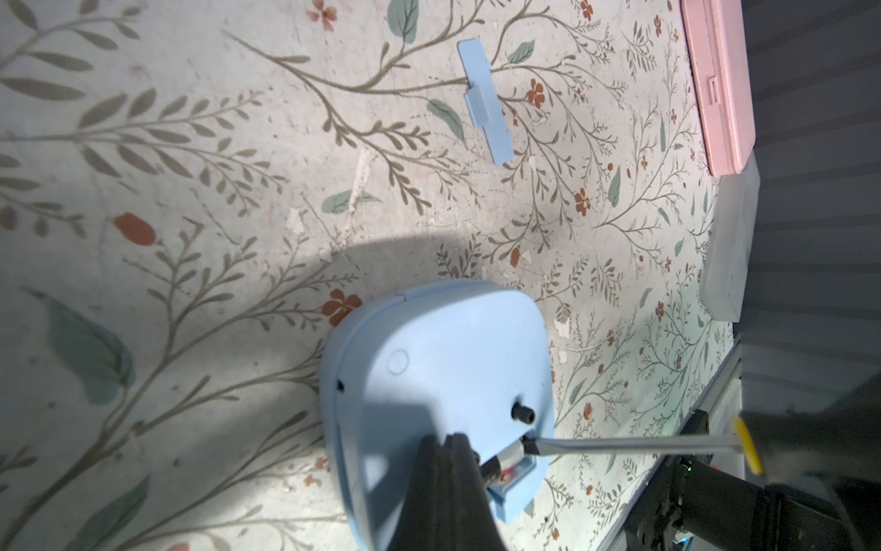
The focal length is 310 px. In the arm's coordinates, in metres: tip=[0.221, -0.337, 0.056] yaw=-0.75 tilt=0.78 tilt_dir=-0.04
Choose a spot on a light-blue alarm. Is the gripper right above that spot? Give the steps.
Light-blue alarm: pixel (438, 363)
Going straight down, the gripper lands at: (379, 406)
Error right in the picture ≈ -0.002 m
Error up in the picture ≈ 0.026 m
Picture right, in the arm's axes = (cos(yaw), sin(yaw)) = (cos(-0.75), sin(-0.75)) = (0.732, -0.682)
Picture up, in the arm's axes = (-sin(yaw), cos(yaw)) = (0.682, 0.732)
Move = error right × picture right + error up × picture up = -0.002 × (0.732, -0.682) + 0.026 × (0.682, 0.732) = (0.016, 0.020) m
New position = tip + move = (0.221, -0.337) + (0.016, 0.020) = (0.237, -0.317) m
Length of the move = √(0.016² + 0.020²) = 0.026 m
Lined up (within 0.02 m)? 0.026 ≥ 0.02, so no
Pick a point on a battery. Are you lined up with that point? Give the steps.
Battery: pixel (506, 462)
Going straight down, the gripper lands at: (379, 406)
Error right in the picture ≈ 0.031 m
Error up in the picture ≈ -0.014 m
Picture right, in the arm's axes = (cos(yaw), sin(yaw)) = (cos(-0.75), sin(-0.75)) = (0.732, -0.682)
Picture up, in the arm's axes = (-sin(yaw), cos(yaw)) = (0.682, 0.732)
Move = error right × picture right + error up × picture up = 0.031 × (0.732, -0.682) + (-0.014) × (0.682, 0.732) = (0.013, -0.031) m
New position = tip + move = (0.221, -0.337) + (0.013, -0.031) = (0.234, -0.368) m
Length of the move = √(0.013² + (-0.031)²) = 0.034 m
Lined up (within 0.02 m)? 0.034 ≥ 0.02, so no
